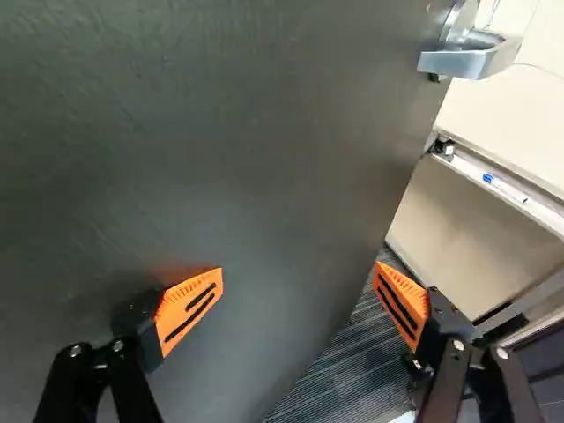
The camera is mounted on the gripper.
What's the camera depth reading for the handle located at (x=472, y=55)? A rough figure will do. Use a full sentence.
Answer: The camera depth at the handle located at (x=472, y=55) is 18 centimetres.
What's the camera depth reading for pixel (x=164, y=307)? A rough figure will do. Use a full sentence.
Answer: The camera depth at pixel (x=164, y=307) is 12 centimetres.
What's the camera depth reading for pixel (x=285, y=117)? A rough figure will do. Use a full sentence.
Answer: The camera depth at pixel (x=285, y=117) is 14 centimetres.
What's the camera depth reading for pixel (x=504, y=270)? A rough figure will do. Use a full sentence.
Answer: The camera depth at pixel (x=504, y=270) is 74 centimetres.
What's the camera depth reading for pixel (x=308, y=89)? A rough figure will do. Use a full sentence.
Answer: The camera depth at pixel (x=308, y=89) is 14 centimetres.
